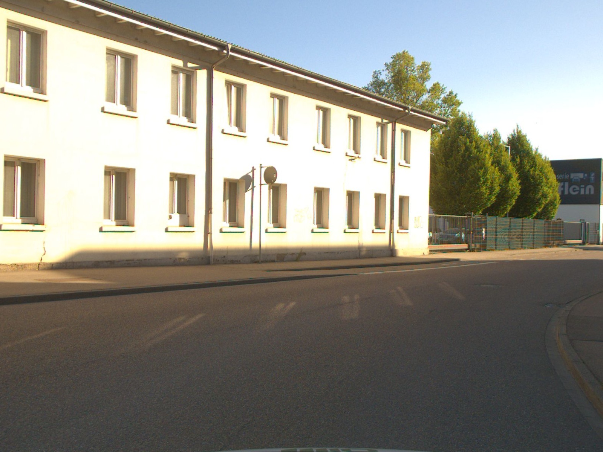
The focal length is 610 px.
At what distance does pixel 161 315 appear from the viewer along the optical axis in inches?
381

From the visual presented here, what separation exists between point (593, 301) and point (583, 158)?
54.0 m

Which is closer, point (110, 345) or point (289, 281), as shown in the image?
point (110, 345)

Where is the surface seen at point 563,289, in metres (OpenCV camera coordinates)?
(6.86, 1.58, 16.01)

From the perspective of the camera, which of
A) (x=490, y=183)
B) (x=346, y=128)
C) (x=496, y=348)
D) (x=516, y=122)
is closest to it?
(x=496, y=348)

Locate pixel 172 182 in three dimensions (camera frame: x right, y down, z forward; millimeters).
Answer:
(-3864, -1227, 18106)

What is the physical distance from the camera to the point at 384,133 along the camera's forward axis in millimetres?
27749

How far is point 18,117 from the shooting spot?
46.7 feet

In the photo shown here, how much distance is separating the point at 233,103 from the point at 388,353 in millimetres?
13983

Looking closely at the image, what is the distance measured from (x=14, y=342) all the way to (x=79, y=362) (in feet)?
4.50

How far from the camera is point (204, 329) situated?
8697 mm

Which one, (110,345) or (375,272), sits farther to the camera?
(375,272)

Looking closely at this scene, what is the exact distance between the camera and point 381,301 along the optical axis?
40.9 ft

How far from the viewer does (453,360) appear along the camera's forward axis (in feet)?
23.9

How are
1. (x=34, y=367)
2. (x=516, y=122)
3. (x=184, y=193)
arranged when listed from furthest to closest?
(x=516, y=122), (x=184, y=193), (x=34, y=367)

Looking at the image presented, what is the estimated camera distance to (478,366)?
705 cm

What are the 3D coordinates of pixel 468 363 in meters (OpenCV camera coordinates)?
(1.97, 1.54, 7.20)

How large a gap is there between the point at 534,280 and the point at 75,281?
13035 mm

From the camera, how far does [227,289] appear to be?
13550 millimetres

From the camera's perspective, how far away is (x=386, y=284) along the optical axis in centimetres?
1577

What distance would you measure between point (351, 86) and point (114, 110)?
10527mm

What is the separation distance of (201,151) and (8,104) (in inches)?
238

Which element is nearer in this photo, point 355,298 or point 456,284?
point 355,298
